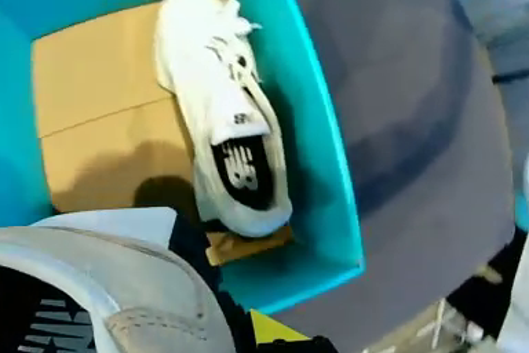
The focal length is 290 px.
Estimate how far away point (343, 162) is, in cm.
22.5
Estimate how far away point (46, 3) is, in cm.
23.0
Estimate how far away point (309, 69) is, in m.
0.22
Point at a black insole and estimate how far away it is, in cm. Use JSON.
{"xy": [243, 162], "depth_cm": 30.4}
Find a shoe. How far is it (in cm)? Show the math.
Pixel: (205, 62)
Edge pixels: (185, 121), (268, 101)
Size in pixels = sqrt((268 - 185)**2 + (121 - 101)**2) = 85 px
Real size ~ 7.6 cm
Depth = focal length * real size / size in pixels = 290 * 7.6 / 85 = 25.9 cm
